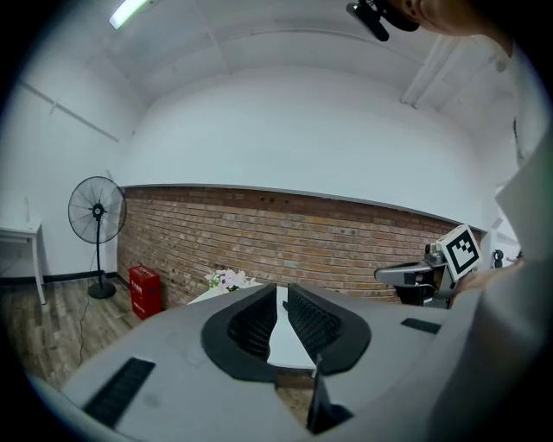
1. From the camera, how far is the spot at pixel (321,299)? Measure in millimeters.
Around 76 mm
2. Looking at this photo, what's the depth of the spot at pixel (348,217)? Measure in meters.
Around 0.930 m
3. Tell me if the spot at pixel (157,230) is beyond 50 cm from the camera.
Yes
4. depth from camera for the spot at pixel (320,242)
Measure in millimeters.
Around 933 mm
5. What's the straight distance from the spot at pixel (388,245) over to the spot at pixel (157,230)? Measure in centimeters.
Around 220.0 cm
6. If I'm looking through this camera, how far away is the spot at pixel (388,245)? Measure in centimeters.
Around 86.7 cm
